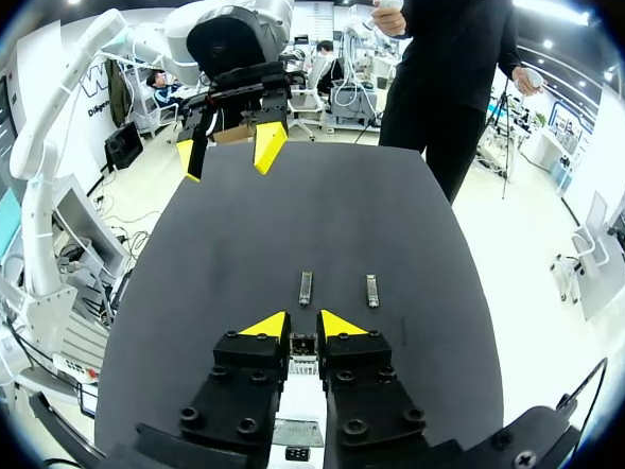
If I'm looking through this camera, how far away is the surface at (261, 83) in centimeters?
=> 17.7
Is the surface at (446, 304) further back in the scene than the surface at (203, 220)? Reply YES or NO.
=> NO
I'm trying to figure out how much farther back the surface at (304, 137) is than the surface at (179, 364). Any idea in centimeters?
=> 203.0
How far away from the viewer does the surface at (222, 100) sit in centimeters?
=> 19.1
